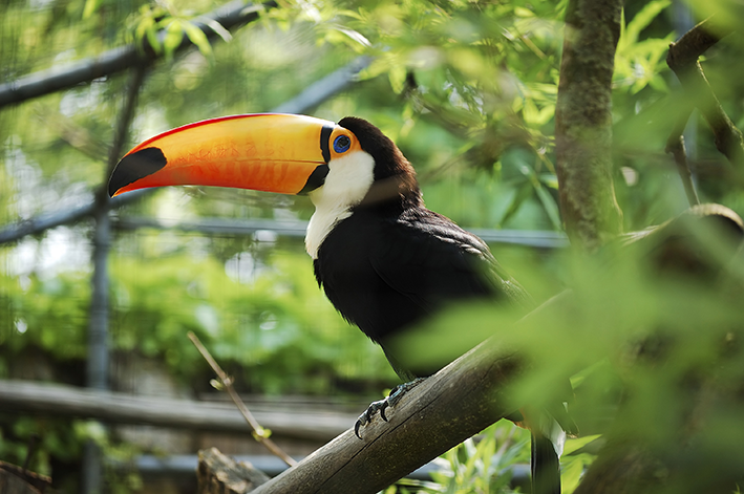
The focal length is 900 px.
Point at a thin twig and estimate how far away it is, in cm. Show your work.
Position in the image: (239, 404)
Opposite edges: (189, 331), (290, 466)
Size in the image = sqrt((290 - 189)^2 + (466 - 331)^2) = 169 px
Physical size ≈ 15.5 cm
Distance = focal length * physical size / size in the image = 900 * 15.5 / 169 = 82.5 cm
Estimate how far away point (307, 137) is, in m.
0.783
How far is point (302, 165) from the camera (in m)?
0.783
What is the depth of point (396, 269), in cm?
69.5
